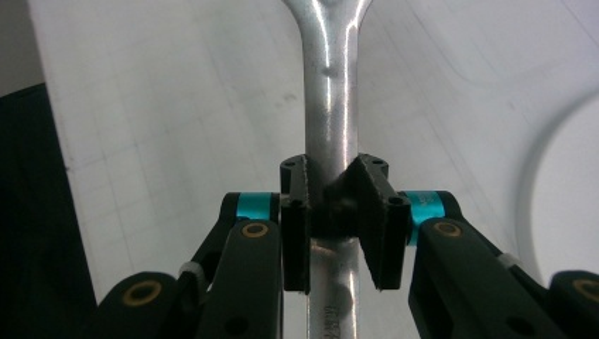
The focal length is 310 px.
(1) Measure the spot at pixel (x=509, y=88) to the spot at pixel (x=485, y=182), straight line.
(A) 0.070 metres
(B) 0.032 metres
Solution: (A) 0.070 metres
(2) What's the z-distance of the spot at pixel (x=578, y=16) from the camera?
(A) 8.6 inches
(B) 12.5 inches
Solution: (A) 8.6 inches
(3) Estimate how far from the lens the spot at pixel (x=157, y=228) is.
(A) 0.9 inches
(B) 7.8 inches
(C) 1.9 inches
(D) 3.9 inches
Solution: (B) 7.8 inches
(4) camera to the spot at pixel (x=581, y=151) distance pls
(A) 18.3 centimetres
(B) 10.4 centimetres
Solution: (A) 18.3 centimetres
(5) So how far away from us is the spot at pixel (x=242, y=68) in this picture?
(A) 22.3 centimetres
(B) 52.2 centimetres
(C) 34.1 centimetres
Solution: (A) 22.3 centimetres
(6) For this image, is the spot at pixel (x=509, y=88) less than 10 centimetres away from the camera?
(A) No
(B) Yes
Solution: (A) No
